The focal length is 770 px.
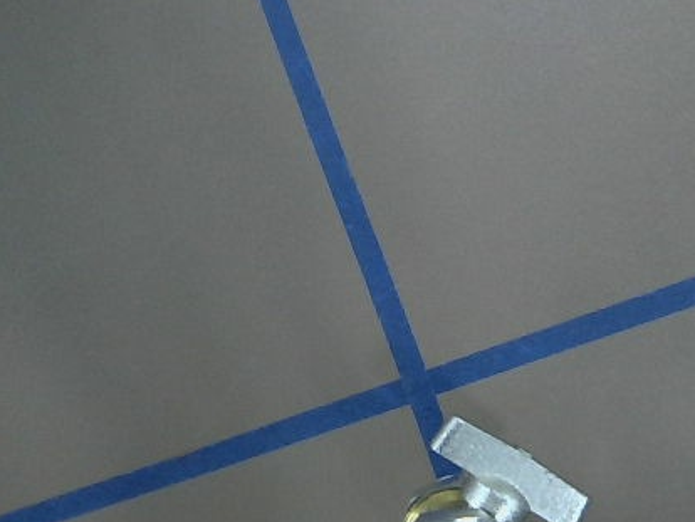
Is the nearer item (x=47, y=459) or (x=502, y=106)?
(x=502, y=106)

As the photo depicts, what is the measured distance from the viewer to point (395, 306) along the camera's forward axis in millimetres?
289

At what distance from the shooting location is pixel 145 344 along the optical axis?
305mm

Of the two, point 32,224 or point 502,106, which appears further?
point 32,224

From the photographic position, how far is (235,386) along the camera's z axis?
298 millimetres

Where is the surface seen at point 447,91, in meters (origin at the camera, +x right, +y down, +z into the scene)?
(0.037, -0.063, 0.289)

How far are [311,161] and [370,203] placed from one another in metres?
0.028

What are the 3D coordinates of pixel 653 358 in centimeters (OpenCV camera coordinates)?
(10.9, 3.5, 27.2)

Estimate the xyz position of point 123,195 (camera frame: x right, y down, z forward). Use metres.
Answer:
(-0.088, -0.026, 0.309)

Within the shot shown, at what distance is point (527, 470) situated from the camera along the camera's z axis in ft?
0.747

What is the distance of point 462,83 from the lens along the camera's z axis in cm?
28.8

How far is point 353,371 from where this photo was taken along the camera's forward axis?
29.0cm

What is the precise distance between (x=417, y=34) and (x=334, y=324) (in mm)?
114

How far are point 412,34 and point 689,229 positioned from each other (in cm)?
12.4

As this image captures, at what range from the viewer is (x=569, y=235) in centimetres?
27.9

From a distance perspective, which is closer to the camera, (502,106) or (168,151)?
(502,106)

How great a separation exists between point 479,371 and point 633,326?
0.188 feet

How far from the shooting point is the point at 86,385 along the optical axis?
0.308 meters

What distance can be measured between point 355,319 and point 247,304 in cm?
4.2

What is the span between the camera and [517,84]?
28.4cm

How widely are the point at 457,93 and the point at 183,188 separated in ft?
0.366
